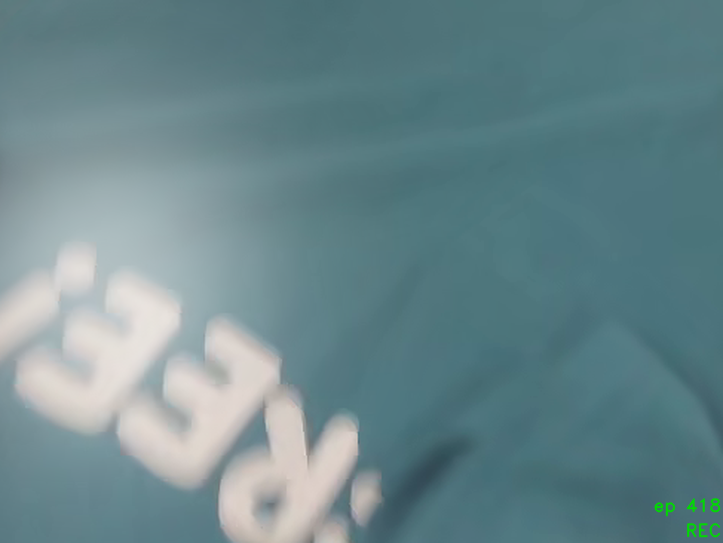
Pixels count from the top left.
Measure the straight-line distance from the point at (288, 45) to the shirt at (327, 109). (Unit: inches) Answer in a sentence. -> Measured point to point, the point at (288, 45) and the shirt at (327, 109) are 1.6 inches apart.
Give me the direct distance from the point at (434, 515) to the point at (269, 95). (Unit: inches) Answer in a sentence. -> A straight line from the point at (434, 515) to the point at (269, 95) would be 7.3 inches long.
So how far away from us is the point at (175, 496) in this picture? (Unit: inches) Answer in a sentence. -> The point at (175, 496) has a depth from the camera of 11.3 inches.
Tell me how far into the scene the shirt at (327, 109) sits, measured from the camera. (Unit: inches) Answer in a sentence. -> The camera is separated from the shirt at (327, 109) by 14.8 inches.
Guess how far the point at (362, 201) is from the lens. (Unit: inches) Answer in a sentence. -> The point at (362, 201) lies at roughly 13.9 inches from the camera.
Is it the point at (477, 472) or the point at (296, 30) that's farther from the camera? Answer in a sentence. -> Of the point at (477, 472) and the point at (296, 30), the camera is farther from the point at (296, 30).
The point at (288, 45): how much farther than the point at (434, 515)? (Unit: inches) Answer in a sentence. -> The extra depth of the point at (288, 45) over the point at (434, 515) is 4.1 inches.
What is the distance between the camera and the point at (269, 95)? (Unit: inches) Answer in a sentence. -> From the lens, the point at (269, 95) is about 14.9 inches away.
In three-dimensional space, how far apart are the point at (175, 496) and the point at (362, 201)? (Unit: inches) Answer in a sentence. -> The direct distance between the point at (175, 496) and the point at (362, 201) works out to 5.2 inches.
